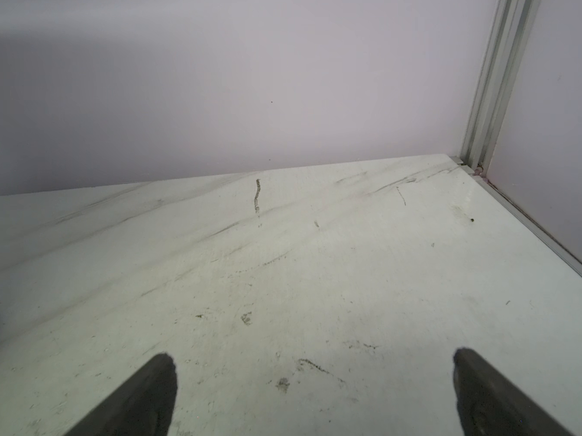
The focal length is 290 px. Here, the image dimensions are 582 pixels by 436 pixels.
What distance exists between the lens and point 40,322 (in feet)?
0.813

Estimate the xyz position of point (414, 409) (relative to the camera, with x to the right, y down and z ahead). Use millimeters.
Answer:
(74, 107, 176)

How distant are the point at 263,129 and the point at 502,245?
0.309 meters

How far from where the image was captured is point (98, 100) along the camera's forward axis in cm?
37.1

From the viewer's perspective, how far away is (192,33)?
1.099 feet

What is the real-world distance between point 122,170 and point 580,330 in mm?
516

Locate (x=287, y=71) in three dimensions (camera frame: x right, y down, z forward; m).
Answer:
(-0.004, -0.175, 0.362)

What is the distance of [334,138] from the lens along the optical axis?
1.364 feet

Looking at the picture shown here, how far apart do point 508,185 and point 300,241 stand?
320 mm

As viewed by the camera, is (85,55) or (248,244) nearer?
(248,244)

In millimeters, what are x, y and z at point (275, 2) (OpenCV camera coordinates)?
(-17, -229, 321)

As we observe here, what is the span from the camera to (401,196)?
0.342 meters

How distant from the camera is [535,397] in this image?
0.174 metres

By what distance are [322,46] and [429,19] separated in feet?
0.447

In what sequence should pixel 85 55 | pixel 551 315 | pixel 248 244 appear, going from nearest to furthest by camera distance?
1. pixel 551 315
2. pixel 248 244
3. pixel 85 55

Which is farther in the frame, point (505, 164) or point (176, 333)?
point (505, 164)

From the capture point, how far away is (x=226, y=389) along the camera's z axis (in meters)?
0.196

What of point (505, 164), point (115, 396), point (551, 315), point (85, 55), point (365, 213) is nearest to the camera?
point (115, 396)

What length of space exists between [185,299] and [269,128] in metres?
0.241

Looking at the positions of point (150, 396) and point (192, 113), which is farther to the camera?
point (192, 113)

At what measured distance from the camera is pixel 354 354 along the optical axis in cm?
20.5

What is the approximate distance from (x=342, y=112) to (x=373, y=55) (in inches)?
3.02

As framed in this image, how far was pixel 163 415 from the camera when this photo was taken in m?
0.097
